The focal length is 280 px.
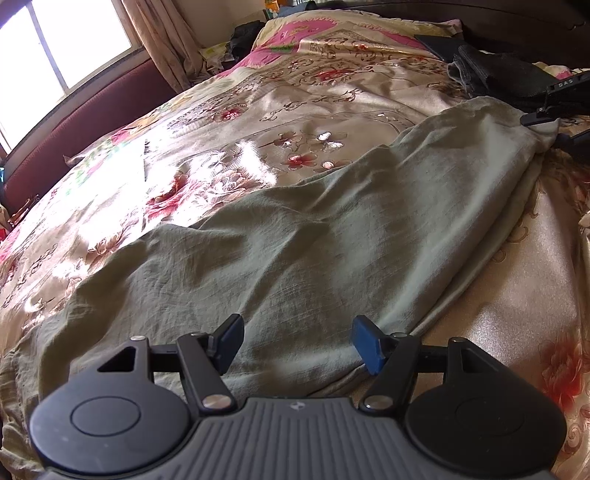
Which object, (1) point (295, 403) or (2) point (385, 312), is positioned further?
(2) point (385, 312)

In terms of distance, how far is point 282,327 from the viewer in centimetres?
16.0

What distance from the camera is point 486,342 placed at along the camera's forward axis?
12.5cm

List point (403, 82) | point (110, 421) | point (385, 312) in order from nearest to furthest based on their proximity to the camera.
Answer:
point (110, 421)
point (385, 312)
point (403, 82)

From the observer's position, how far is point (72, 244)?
14.17 inches

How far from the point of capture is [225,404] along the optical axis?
2.35 inches

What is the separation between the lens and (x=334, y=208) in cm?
20.6

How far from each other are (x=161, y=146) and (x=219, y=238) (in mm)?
423

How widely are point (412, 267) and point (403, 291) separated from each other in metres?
0.02

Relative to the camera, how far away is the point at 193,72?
1610 mm

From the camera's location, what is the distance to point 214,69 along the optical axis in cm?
157.2

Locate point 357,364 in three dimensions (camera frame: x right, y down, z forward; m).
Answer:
(0.031, 0.054, 0.132)

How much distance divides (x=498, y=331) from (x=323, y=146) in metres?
0.27

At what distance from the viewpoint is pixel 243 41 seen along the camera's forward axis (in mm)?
1140

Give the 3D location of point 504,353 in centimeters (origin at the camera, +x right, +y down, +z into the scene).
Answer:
(11.7, 5.4, 11.5)

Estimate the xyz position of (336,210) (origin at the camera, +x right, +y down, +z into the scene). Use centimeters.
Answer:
(3.0, -3.6, 20.3)

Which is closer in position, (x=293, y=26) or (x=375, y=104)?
(x=375, y=104)

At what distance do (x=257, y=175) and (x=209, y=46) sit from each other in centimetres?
211.0

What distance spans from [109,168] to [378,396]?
2.466 feet

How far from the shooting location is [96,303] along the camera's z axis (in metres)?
0.19

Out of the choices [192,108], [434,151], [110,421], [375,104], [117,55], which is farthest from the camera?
[117,55]

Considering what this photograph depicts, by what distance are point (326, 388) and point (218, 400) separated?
3.27 inches

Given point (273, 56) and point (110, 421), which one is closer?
point (110, 421)
